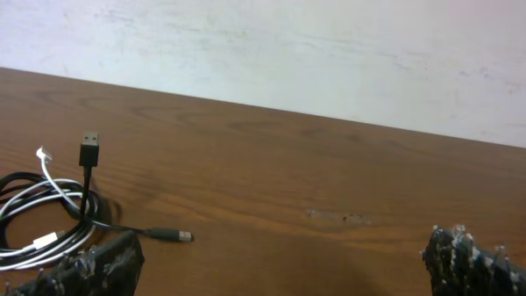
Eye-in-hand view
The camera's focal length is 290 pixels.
In which lateral direction, left or right, does the plug near x=90, y=140 sit relative to the gripper?
left
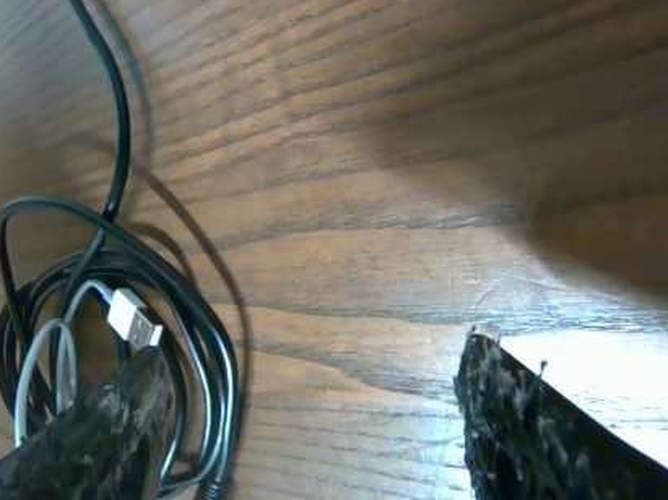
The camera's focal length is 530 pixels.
In which lateral direction, left or right, does the plug near x=137, y=330 sit relative to the gripper?
left
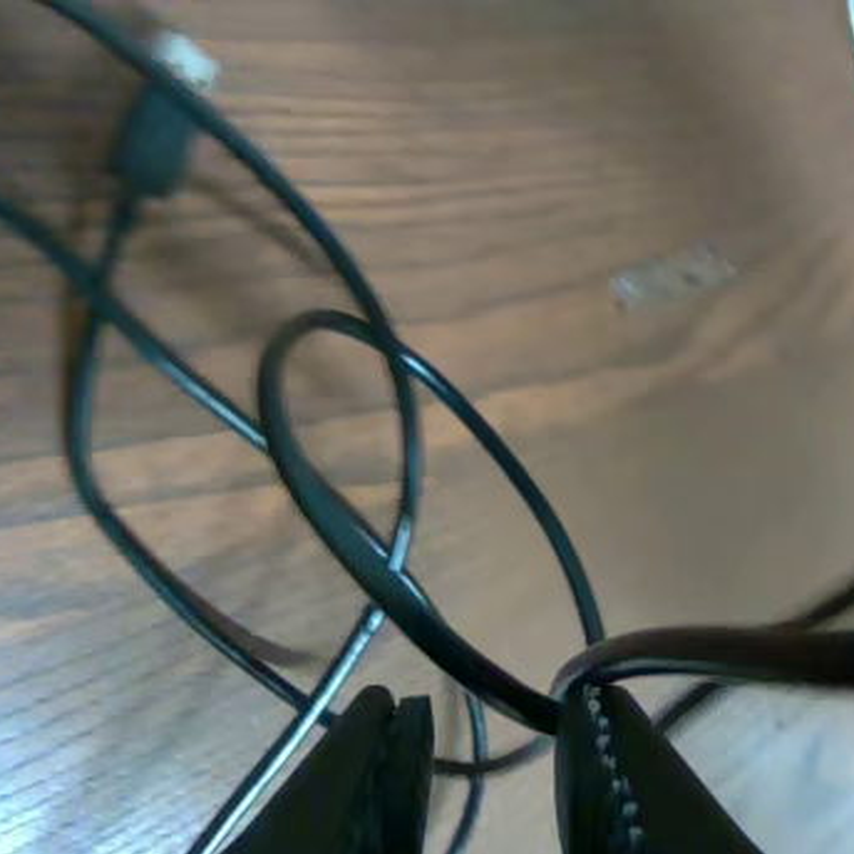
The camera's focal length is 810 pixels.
In which lateral direction, left or right, does the plug near x=150, y=160 sit relative to the gripper?
left
